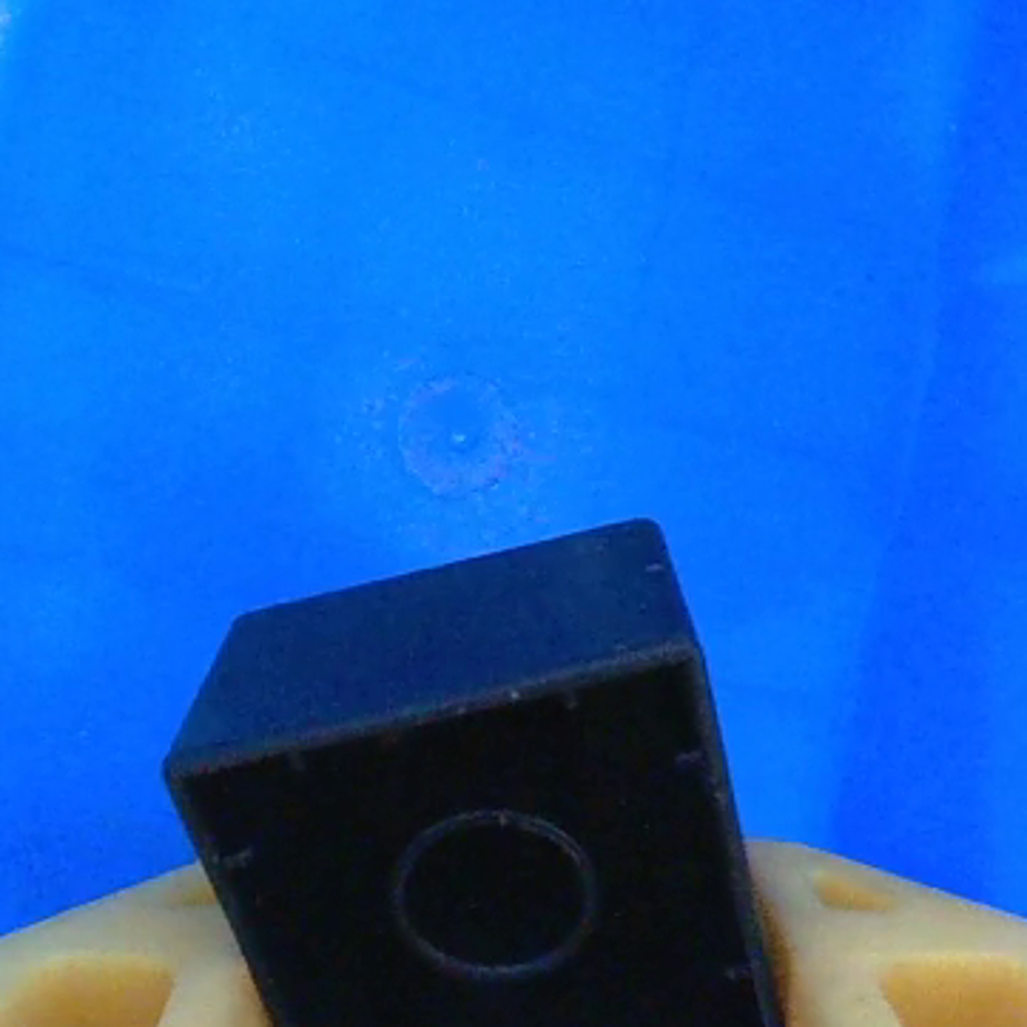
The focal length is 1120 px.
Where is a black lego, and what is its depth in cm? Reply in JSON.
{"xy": [482, 857], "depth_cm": 6.9}
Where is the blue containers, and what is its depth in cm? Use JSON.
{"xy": [482, 163], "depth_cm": 14.5}
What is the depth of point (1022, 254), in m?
0.149
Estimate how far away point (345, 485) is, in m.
0.139
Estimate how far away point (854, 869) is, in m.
0.082
